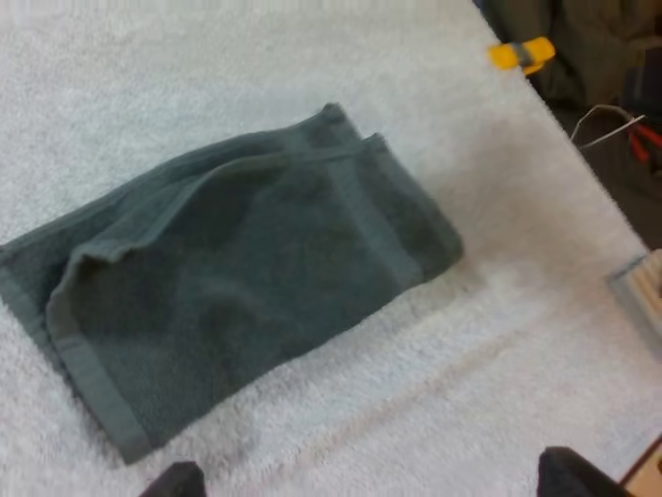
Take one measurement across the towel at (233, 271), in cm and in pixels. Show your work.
Physical span ≈ 12.7 cm
Opposite edges: (166, 162), (288, 360)
Span in pixels = √((288 − 166)² + (360 − 162)²) = 233 px
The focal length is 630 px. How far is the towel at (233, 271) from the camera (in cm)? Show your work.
Distance from the camera = focal length × physical span ÷ span in pixels = 630 × 12.7 ÷ 233 = 34.3 cm
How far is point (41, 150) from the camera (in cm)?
31.3
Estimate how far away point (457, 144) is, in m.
0.508
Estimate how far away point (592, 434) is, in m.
0.446
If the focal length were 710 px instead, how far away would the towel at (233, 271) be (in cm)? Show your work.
Distance from the camera = focal length × physical span ÷ span in pixels = 710 × 12.7 ÷ 233 = 38.7 cm
